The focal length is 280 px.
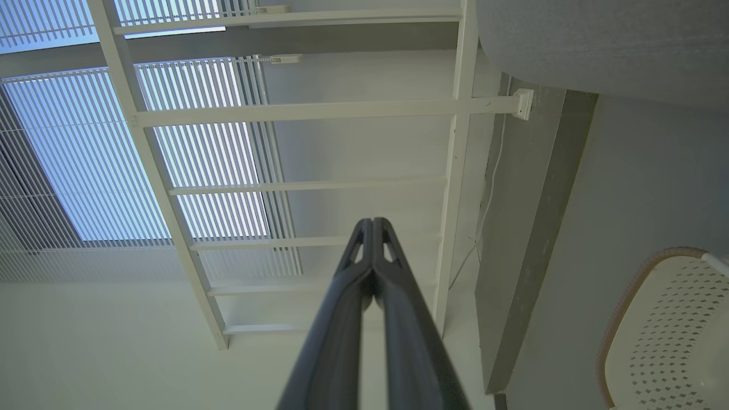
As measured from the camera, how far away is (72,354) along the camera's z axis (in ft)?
3.240

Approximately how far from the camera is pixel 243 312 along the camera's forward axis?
102.9 cm

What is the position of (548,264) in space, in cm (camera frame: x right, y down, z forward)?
(46.9, 15.4, 69.5)

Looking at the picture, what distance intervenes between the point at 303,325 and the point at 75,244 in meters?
0.937

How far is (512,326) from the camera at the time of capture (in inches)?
33.96

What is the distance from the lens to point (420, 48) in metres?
0.700

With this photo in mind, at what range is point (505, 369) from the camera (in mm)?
944

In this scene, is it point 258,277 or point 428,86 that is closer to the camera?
point 428,86

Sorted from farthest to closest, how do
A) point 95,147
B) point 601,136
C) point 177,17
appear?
point 95,147, point 177,17, point 601,136

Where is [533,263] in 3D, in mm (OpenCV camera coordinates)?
(464, 163, 752)

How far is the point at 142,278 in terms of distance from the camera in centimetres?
110.2

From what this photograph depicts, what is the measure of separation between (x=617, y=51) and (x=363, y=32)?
0.627 meters

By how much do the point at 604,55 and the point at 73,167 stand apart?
133.5 cm

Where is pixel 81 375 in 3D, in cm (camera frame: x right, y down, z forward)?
(-103.8, 63.3, 95.8)

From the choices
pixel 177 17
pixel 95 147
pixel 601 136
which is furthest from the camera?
pixel 95 147

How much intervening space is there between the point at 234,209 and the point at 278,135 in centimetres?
30.6

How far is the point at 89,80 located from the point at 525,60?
3.554 ft

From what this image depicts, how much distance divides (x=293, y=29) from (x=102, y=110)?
0.635 metres

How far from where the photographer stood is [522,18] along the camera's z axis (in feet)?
0.798

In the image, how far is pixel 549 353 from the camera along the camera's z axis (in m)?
0.711

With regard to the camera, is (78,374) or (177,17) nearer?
(177,17)

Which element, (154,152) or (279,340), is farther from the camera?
(279,340)

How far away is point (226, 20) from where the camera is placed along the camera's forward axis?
0.670 m
